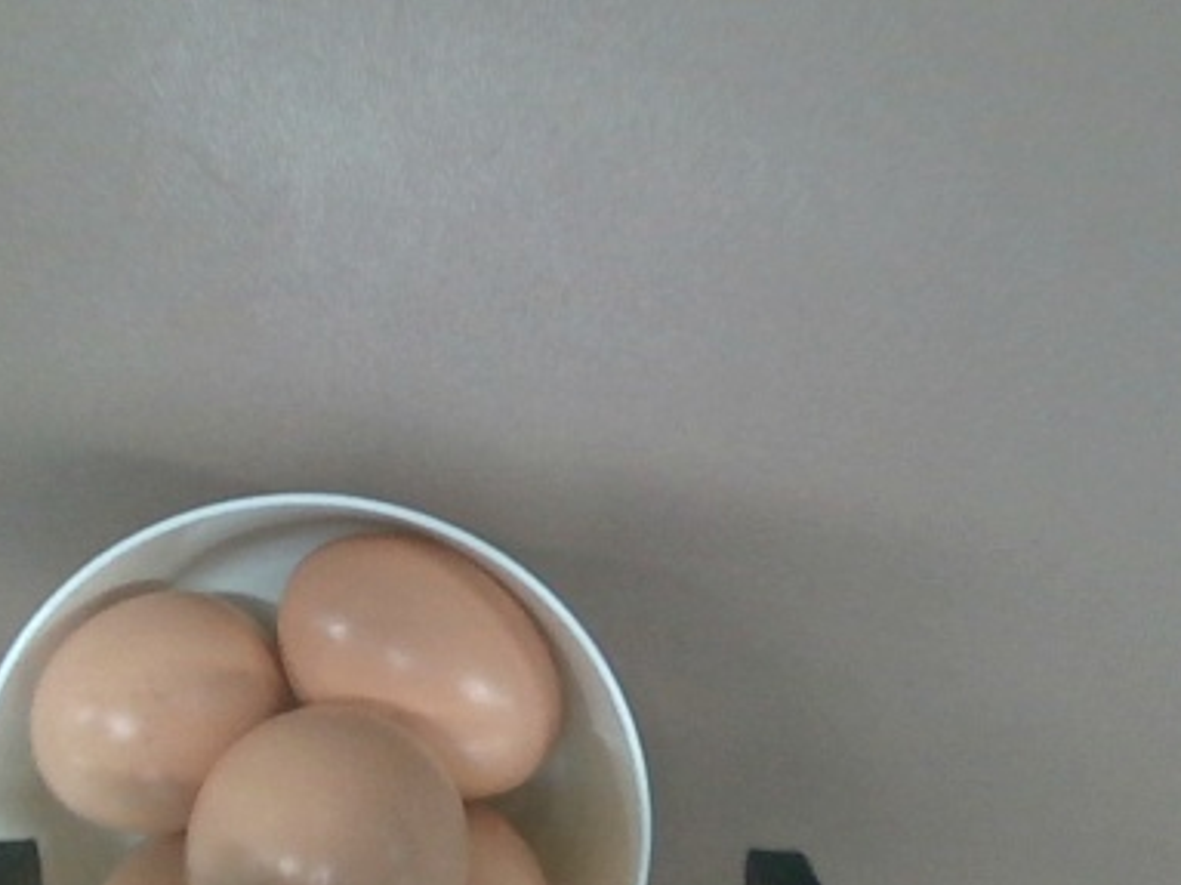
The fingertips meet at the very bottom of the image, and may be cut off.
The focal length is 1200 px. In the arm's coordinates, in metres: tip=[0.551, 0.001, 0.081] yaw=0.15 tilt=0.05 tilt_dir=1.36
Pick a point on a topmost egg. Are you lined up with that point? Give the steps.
Topmost egg: pixel (325, 846)
Where the gripper would land: (407, 843)
Error right in the image ≈ -0.012 m
Error up in the image ≈ 0.001 m
Image right, in the arm's axes = (cos(yaw), sin(yaw)) = (cos(0.15), sin(0.15)) = (0.989, 0.149)
Image up, in the arm's axes = (-sin(yaw), cos(yaw)) = (-0.149, 0.989)
Move = error right · image right + error up · image up = -0.012 · (0.989, 0.149) + 0.001 · (-0.149, 0.989) = (-0.012, -0.001) m
Goal = tip + move = (0.551, 0.001) + (-0.012, -0.001) = (0.539, 0.000) m
Length of the move = √((-0.012)² + (-0.001)²) = 0.012 m
Lined up (within 0.02 m)? 0.012 < 0.02, so yes
